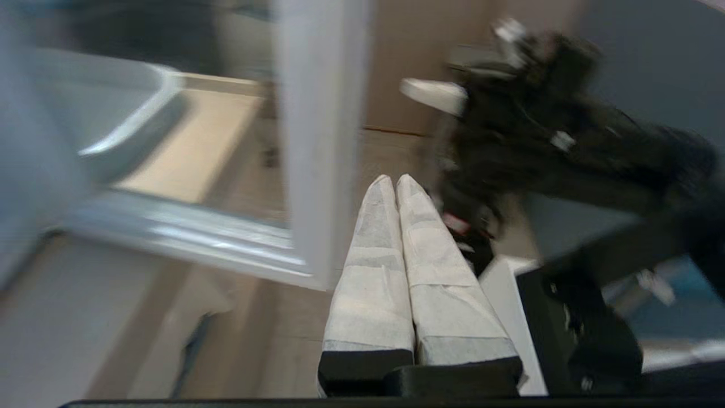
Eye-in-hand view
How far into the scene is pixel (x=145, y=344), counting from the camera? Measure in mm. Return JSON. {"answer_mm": 466}
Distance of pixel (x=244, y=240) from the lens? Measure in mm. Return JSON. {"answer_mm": 453}
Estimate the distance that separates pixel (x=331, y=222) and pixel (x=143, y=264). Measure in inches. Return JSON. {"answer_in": 12.2}
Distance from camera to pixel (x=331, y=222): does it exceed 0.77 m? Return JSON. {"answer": false}
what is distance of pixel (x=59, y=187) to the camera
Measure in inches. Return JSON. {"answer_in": 17.1}
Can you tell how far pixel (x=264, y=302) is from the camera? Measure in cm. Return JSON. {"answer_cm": 106.9}
